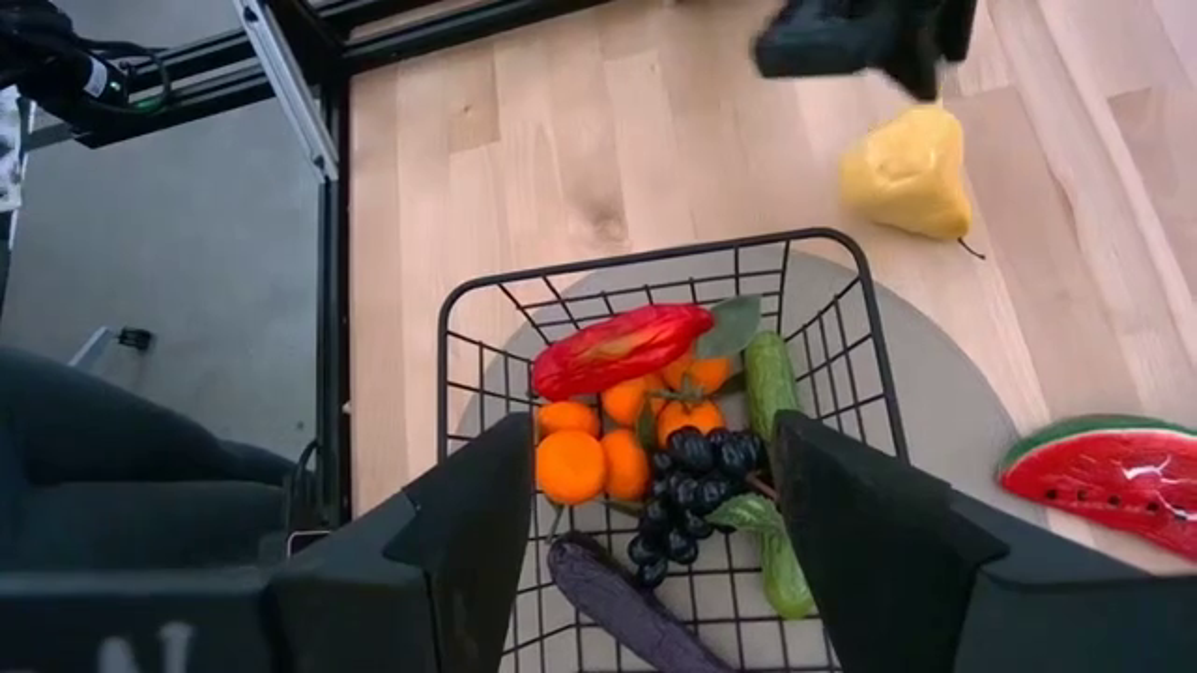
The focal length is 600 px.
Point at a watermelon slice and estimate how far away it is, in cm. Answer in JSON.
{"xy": [1108, 475], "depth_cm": 33.1}
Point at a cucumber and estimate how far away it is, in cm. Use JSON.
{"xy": [767, 382], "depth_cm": 37.2}
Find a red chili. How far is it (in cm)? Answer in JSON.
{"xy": [621, 350], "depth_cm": 35.5}
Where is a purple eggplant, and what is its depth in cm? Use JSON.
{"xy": [608, 584], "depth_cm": 36.8}
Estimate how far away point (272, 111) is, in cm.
58.1
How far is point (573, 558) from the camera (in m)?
0.375
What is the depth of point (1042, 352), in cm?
37.7
